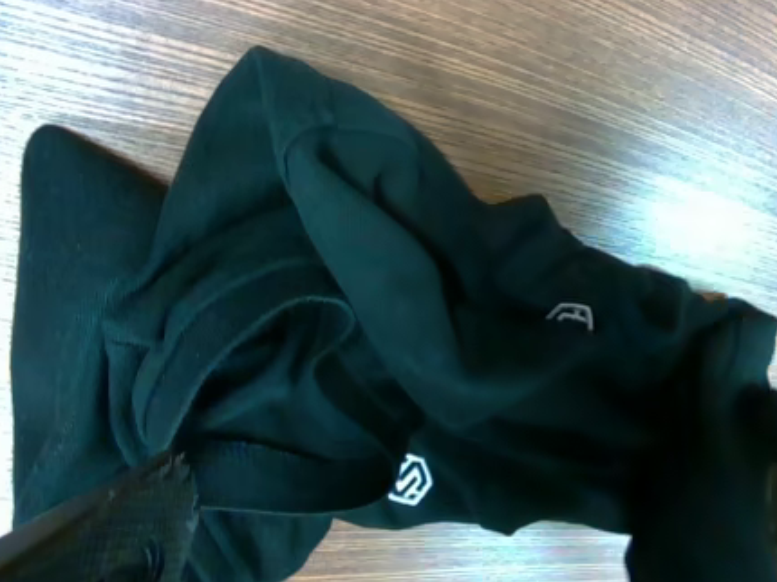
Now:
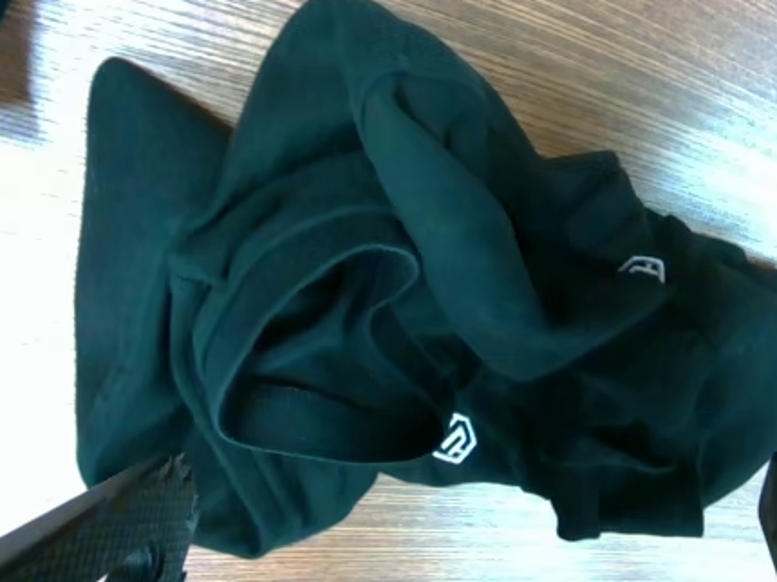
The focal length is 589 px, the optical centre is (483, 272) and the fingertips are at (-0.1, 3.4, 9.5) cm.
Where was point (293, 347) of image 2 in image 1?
[237, 402]
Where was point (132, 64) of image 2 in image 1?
[67, 130]
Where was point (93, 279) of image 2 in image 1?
[28, 345]
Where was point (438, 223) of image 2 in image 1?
[364, 273]
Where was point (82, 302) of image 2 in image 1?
[18, 369]
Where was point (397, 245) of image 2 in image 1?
[330, 295]
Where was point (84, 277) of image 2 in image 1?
[19, 344]
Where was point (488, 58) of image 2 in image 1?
[424, 109]
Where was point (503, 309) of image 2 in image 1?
[424, 358]
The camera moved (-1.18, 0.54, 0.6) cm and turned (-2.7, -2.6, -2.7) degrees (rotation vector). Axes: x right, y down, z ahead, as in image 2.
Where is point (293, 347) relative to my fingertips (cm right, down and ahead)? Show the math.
In image 1: (237, 402)
Lens distortion: small
With the camera's turn undone = (237, 402) rotated by (2.7, 2.6, 2.7) degrees = (265, 360)
Parallax in x = 265 − 293 = -28 px
Pixels from centre = 265 − 483 = -218 px
Depth = (focal length × move right − pixels from centre × move ahead) / parallax = (589 × (-1.18) − (-218) × 0.6) / (-28) = (-695.02 − (-130.8)) / (-28) = -564.22 / (-28) = 20.2 cm
Right of the camera = (x − centre x) × depth / focal length = (293 − 483) × 20.2 / 589 = -6.5 cm
Down from the camera = (y − centre y) × depth / focal length = (347 − 272) × 20.2 / 589 = 2.6 cm
Offset = (right, down, depth) − fingertips = (-6.5, 2.6, 20.2) − (-0.1, 3.4, 9.5) = (-6.4, -0.8, 10.7) cm
Would the fingertips close on that exact spot? no
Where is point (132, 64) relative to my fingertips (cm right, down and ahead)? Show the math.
In image 1: (67, 130)
Lens distortion: small
With the camera's turn undone = (67, 130) rotated by (2.7, 2.6, 2.7) degrees = (108, 86)
Parallax in x = 108 − 132 = -24 px
Pixels from centre = 108 − 483 = -375 px
Depth = (focal length × move right − pixels from centre × move ahead) / parallax = (589 × (-1.18) − (-375) × 0.6) / (-24) = (-695.02 − (-225)) / (-24) = -470.02 / (-24) = 19.6 cm
Right of the camera = (x − centre x) × depth / focal length = (132 − 483) × 19.6 / 589 = -11.7 cm
Down from the camera = (y − centre y) × depth / focal length = (64 − 272) × 19.6 / 589 = -6.9 cm
Offset = (right, down, depth) − fingertips = (-11.7, -6.9, 19.6) − (-0.1, 3.4, 9.5) = (-11.6, -10.3, 10.1) cm
Would the fingertips close on that exact spot? no
